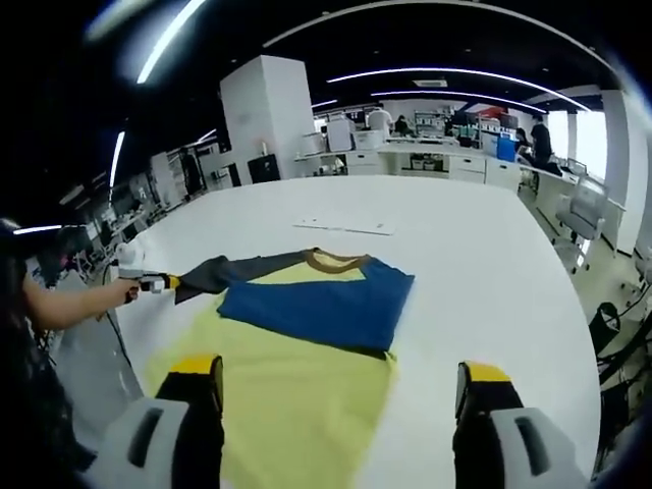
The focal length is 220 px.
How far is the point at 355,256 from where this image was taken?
0.448 m

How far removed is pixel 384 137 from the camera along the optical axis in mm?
2434

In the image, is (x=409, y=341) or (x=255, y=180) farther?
(x=255, y=180)

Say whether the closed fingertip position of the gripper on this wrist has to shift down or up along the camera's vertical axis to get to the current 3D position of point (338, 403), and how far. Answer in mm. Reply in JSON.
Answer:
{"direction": "down", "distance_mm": 105}

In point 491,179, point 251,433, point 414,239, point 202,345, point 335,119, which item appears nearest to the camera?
point 251,433

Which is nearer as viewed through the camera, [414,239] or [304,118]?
[414,239]

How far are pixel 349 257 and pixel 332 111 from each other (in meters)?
6.910

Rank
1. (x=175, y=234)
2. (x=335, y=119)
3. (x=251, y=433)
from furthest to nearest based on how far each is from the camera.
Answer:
(x=335, y=119) > (x=175, y=234) > (x=251, y=433)

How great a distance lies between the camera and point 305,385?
0.227 metres

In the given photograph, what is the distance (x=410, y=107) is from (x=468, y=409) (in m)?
7.327

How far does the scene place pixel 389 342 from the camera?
0.259m

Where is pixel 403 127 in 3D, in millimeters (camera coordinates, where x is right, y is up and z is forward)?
(1790, 3543, 4713)

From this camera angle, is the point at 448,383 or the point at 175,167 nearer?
the point at 448,383

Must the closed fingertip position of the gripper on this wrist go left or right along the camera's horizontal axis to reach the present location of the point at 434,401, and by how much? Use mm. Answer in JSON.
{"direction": "right", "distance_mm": 98}

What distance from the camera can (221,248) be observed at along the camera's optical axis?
1.966 ft

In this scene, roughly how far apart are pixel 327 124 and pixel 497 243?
245.2cm

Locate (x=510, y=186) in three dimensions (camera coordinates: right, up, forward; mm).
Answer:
(1902, 812, 1668)

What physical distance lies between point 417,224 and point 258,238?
0.445 meters

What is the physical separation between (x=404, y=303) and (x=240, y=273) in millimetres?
346

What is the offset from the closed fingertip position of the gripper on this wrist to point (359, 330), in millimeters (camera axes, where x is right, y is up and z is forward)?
(20, -40, 157)

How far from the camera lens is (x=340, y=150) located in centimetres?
237.1

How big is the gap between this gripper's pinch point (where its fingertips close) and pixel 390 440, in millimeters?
139

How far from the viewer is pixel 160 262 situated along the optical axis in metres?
0.616

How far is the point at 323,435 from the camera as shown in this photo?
0.564 feet

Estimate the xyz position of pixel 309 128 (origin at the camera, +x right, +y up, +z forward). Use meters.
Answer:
(-0.432, 2.100, 2.926)

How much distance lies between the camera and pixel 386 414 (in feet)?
0.608

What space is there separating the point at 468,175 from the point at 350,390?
2.417m
